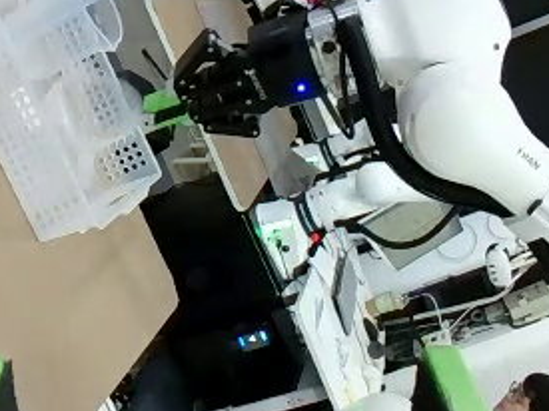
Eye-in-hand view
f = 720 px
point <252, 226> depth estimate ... 1.82 metres.
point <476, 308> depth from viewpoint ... 4.54 metres.
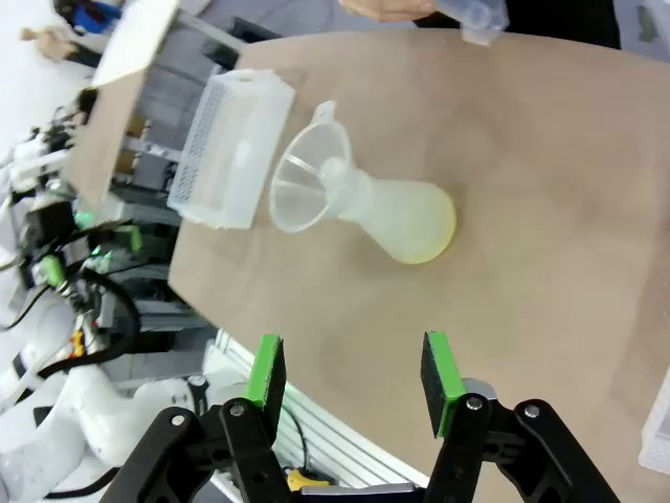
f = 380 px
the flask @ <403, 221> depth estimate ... 0.38 metres.
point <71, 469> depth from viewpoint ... 0.51 metres.
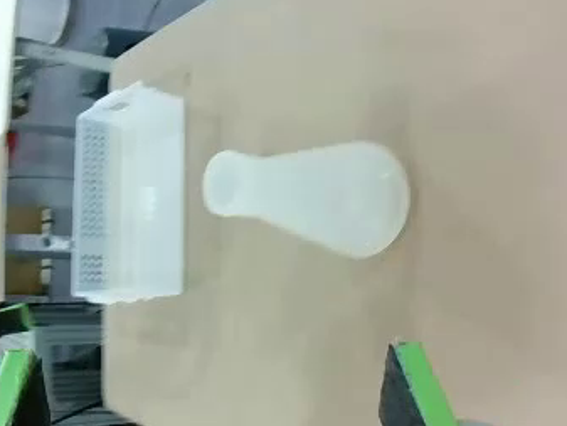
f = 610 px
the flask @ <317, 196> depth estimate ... 0.48 metres.
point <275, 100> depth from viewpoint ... 0.66 metres.
